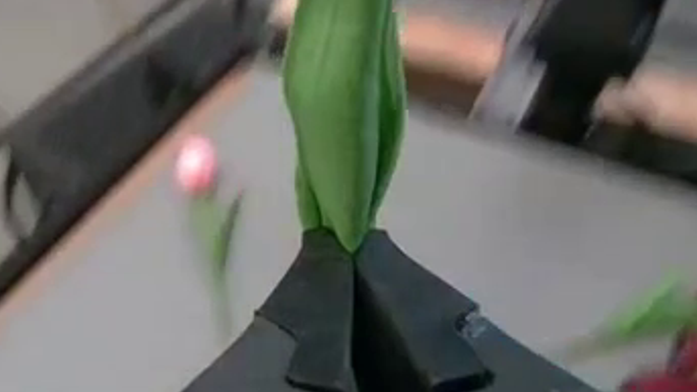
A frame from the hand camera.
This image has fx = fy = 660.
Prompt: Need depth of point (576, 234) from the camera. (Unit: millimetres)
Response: ~612 mm.

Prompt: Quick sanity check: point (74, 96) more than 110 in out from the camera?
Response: No.

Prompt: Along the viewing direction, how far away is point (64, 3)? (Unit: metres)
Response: ~2.370 m.

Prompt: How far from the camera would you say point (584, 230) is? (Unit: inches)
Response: ~24.1 in.

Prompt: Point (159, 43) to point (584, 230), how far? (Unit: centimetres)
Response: ~93.5 cm.

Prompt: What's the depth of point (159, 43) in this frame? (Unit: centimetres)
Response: ~126.2 cm.

